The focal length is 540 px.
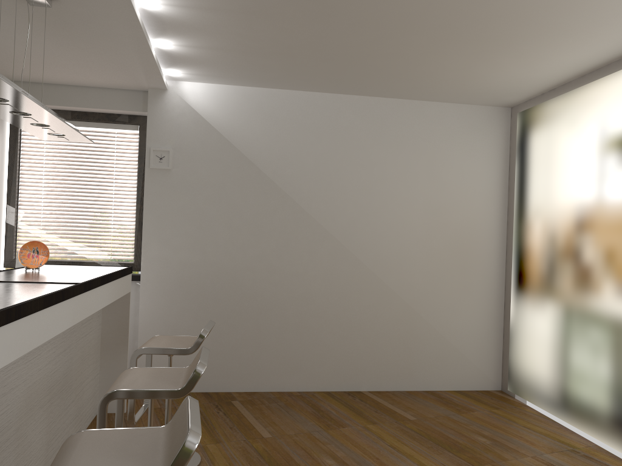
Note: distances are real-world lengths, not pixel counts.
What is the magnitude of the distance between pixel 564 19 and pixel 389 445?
9.63ft

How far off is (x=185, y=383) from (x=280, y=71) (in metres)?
2.86

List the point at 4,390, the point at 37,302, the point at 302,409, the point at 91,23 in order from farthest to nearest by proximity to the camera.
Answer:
the point at 302,409, the point at 91,23, the point at 4,390, the point at 37,302

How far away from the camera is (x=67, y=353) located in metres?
3.26

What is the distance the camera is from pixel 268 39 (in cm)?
367

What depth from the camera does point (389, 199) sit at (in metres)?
5.06

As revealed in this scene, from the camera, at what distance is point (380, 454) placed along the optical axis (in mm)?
3543

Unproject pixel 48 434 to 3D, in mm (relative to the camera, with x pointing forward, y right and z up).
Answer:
(2970, -1445, -1110)

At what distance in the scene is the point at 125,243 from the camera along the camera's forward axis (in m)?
4.98

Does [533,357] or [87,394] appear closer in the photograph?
[87,394]

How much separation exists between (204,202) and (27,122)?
195 centimetres

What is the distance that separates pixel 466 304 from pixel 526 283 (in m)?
0.61

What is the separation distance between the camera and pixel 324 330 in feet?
16.3

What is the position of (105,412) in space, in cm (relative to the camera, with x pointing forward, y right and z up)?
(225, -86, -75)

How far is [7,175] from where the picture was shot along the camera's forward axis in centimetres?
479

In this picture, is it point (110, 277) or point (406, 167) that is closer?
point (110, 277)

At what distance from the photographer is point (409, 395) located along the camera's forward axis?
4939 mm

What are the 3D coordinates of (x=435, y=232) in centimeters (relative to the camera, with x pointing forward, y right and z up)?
(513, 118, 0)

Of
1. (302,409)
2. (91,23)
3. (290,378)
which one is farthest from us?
(290,378)

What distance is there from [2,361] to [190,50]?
280cm

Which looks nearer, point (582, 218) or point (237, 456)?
point (237, 456)

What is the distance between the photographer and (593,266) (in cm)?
396

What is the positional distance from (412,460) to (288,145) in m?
2.82
